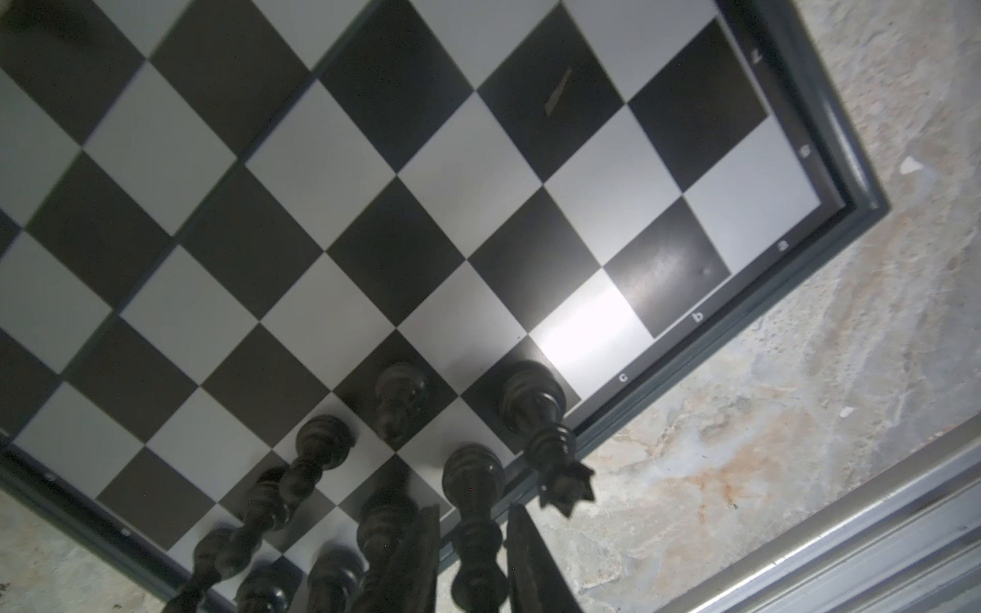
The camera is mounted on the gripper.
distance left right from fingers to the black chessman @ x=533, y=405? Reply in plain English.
To line the gripper up with the black chessman @ x=533, y=405, it needs to move 0.7 inches right.
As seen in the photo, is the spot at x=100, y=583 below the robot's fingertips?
Yes.
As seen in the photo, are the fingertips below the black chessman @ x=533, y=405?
Yes.
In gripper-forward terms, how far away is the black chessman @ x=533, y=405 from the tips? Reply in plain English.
Along the gripper's pointing direction, the black chessman @ x=533, y=405 lies ahead of the fingertips by 0.6 inches.
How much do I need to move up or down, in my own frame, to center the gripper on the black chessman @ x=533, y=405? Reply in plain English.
Measured in the wrist cam image, the black chessman @ x=533, y=405's vertical distance from the end effector's aim line is 1.0 inches up.
